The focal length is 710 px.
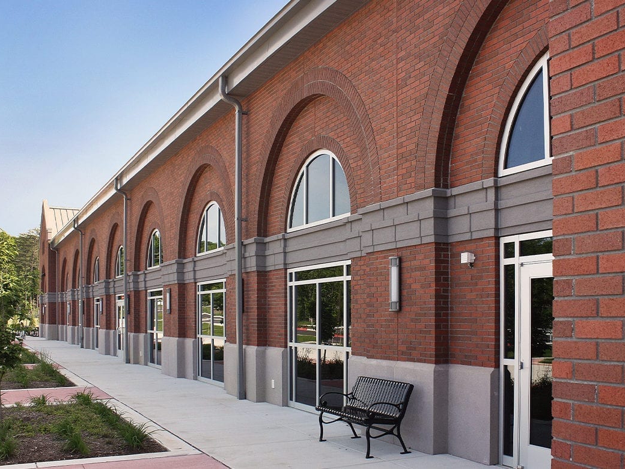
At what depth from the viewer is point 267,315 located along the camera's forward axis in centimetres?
1511

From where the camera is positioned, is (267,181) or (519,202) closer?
(519,202)

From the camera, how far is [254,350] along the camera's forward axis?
15.1 meters

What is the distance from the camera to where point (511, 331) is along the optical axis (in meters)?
8.43

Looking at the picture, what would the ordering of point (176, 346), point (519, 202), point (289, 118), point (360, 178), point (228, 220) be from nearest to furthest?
point (519, 202) < point (360, 178) < point (289, 118) < point (228, 220) < point (176, 346)

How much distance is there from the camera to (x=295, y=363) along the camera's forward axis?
14084 mm

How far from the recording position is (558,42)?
3.08m

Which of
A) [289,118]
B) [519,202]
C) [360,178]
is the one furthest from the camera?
[289,118]

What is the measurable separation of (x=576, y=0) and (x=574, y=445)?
188 centimetres

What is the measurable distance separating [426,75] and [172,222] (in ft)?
46.5

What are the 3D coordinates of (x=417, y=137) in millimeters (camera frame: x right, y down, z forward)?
(1454, -1337, 9687)

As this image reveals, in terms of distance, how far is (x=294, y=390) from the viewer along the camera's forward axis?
14132 mm

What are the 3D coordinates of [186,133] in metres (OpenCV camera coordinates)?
(-3.45, -2.76, 19.56)

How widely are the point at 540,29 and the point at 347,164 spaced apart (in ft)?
15.3

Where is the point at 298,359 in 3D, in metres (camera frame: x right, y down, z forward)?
(-0.26, 2.46, 13.92)

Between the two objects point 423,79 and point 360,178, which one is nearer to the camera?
point 423,79

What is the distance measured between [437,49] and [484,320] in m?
3.66

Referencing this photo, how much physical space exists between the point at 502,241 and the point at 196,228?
13150 millimetres

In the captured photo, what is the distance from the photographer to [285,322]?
46.9ft

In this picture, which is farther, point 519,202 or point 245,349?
point 245,349

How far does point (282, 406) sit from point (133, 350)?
13.7m

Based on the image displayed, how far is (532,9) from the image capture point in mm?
8160

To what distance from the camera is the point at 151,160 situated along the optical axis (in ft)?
75.3
